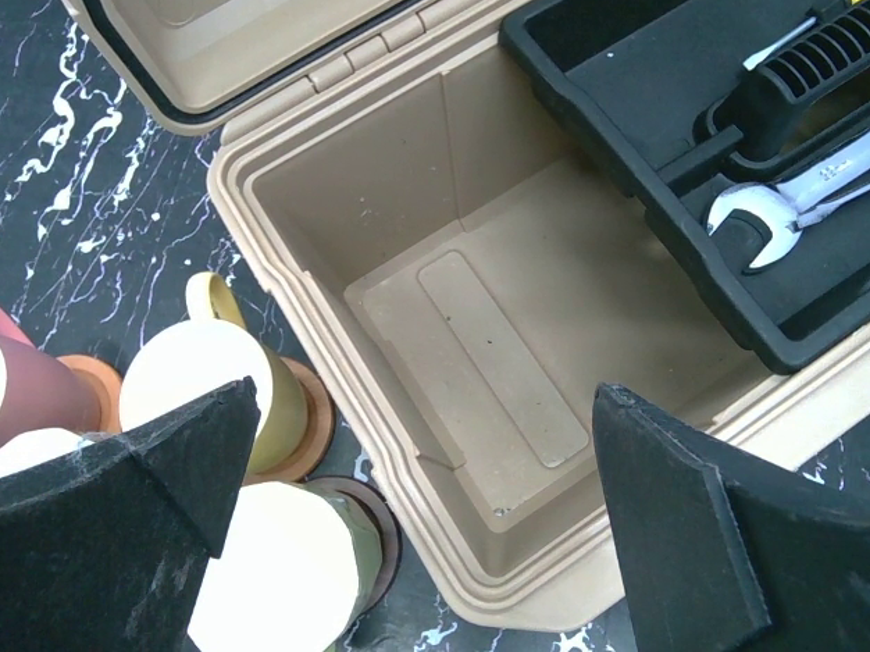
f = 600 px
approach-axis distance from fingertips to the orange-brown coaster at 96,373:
16.4 centimeters.
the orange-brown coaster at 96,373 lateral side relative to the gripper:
Left.
